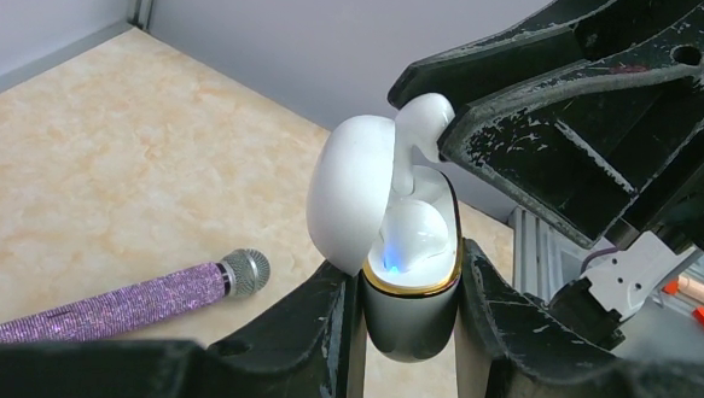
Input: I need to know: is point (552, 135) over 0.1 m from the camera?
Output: yes
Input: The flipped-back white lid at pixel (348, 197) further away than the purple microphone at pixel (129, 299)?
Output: no
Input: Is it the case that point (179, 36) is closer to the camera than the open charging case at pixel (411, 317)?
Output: no
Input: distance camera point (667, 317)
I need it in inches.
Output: The depth is 34.1 in.
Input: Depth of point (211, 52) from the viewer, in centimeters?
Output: 91.9 cm or so.
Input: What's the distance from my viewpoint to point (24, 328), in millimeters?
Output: Somewhere near 446 mm.
